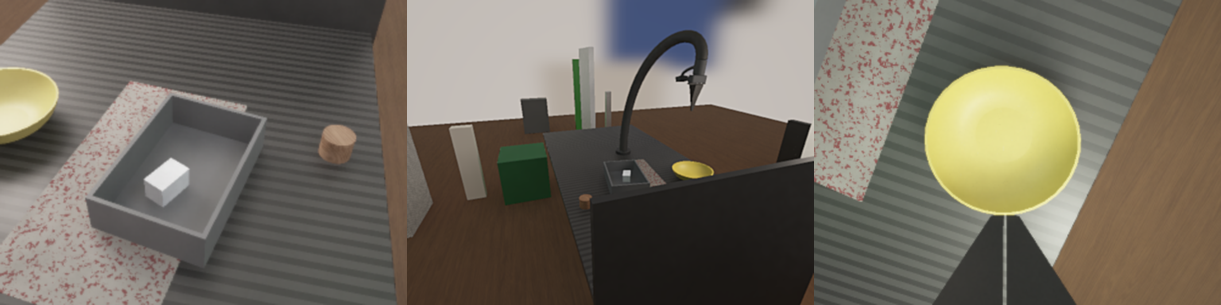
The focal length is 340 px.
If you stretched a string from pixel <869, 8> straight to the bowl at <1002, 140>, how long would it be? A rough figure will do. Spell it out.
Twenty-three centimetres.

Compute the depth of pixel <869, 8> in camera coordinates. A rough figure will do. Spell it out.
Forty centimetres.

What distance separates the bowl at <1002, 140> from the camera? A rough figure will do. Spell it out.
Forty-five centimetres.

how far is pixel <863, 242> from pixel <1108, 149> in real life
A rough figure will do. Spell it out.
Thirty-eight centimetres.

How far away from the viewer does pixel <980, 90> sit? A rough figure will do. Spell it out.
Forty-one centimetres.

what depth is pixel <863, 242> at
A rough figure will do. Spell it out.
Fifty centimetres.

